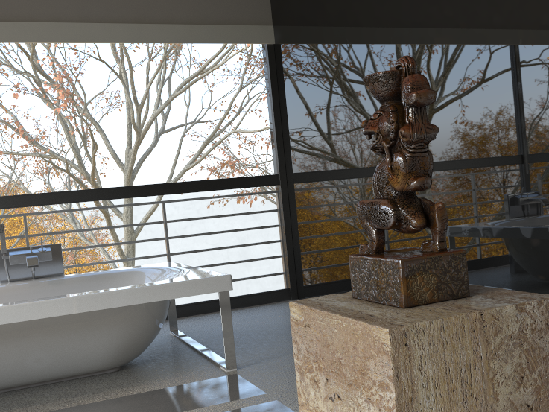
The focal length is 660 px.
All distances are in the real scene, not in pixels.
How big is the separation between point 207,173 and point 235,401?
15.0 feet

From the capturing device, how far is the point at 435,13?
3.55 meters

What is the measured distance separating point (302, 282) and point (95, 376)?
2287 millimetres

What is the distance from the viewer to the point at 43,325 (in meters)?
3.32

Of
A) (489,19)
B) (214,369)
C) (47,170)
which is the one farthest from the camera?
(47,170)

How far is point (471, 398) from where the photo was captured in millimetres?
877

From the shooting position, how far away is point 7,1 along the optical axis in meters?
4.86

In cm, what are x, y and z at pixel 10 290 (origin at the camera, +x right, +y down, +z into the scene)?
(-163, 53, 412)

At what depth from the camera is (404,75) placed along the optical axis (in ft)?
3.28

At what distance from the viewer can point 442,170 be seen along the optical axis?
361 centimetres

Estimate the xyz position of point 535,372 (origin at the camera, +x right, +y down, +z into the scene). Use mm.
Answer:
(368, 235, 920)

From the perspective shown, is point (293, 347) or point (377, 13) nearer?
point (293, 347)

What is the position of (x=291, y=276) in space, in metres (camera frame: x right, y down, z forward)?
(0.15, 0.60, 5.63)

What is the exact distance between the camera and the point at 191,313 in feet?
17.5

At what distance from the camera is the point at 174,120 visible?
23.7 ft

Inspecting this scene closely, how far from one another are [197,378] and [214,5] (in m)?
3.26

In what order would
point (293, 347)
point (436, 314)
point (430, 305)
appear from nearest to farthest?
point (436, 314), point (430, 305), point (293, 347)

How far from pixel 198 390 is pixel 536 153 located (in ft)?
6.29

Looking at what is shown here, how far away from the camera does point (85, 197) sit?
505cm

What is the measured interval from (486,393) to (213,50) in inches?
283

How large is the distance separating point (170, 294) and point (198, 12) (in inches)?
113

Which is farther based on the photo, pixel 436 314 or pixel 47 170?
pixel 47 170

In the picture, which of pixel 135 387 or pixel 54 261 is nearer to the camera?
pixel 135 387
